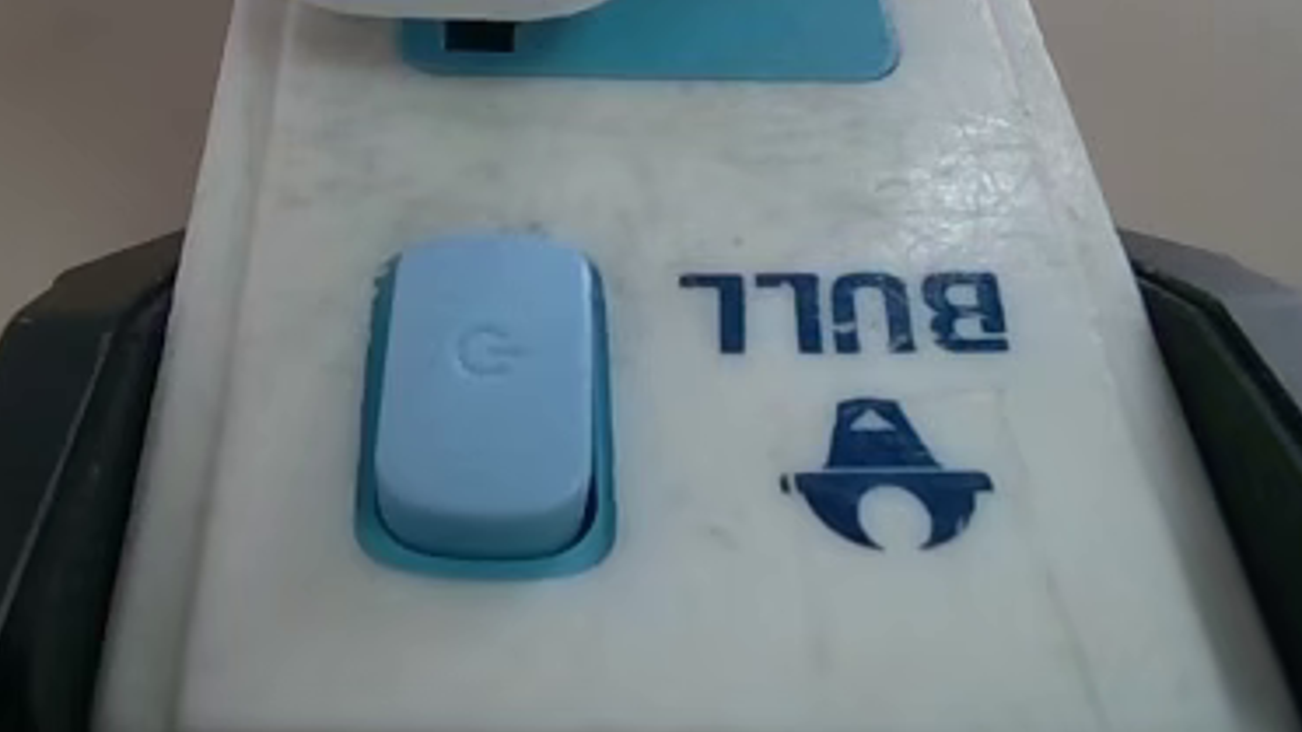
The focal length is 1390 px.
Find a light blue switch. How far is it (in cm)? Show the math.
Pixel: (488, 394)
Edge pixels: (484, 236), (484, 576)
Size in the image = 576 - 236 = 340 px
True size ≈ 1.9 cm
Distance = focal length × true size / size in the image = 1390 × 1.9 / 340 = 7.8 cm
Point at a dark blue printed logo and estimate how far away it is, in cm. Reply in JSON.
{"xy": [855, 316], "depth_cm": 8.0}
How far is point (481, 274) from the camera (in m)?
0.078
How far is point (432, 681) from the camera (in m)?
0.066
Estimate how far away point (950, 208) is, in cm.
8.6
